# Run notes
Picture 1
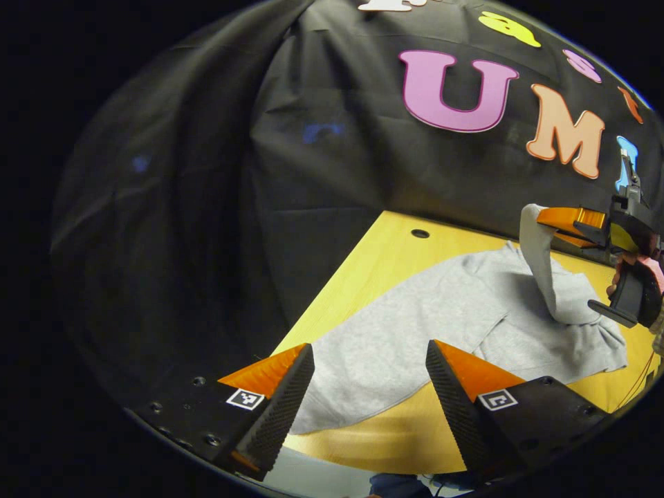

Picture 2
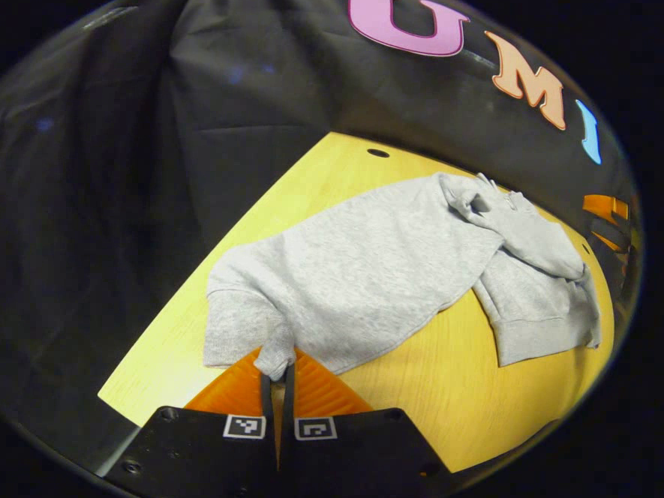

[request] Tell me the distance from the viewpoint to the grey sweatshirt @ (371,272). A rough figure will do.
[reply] 20 centimeters
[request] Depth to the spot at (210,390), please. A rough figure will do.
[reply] 8 centimeters
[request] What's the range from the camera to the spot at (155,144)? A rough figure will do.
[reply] 37 centimeters
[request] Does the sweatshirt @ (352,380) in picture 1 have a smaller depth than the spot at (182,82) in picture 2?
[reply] Yes
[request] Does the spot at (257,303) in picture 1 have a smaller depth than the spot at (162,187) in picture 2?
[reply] No
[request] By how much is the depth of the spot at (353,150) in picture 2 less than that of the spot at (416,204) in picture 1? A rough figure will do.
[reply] 13 centimeters
